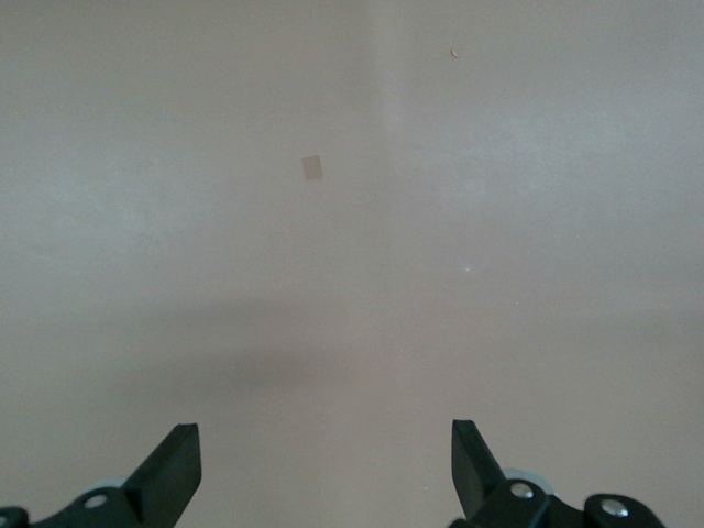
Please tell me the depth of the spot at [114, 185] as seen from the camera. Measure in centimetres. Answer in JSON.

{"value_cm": 57.0}

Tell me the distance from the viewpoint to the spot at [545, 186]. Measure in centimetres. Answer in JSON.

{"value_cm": 55.5}

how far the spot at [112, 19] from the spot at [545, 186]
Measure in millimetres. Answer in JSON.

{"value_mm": 601}

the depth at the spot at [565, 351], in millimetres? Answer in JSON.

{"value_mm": 579}

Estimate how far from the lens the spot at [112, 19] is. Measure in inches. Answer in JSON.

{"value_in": 21.5}

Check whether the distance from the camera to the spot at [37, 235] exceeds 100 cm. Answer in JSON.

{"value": false}

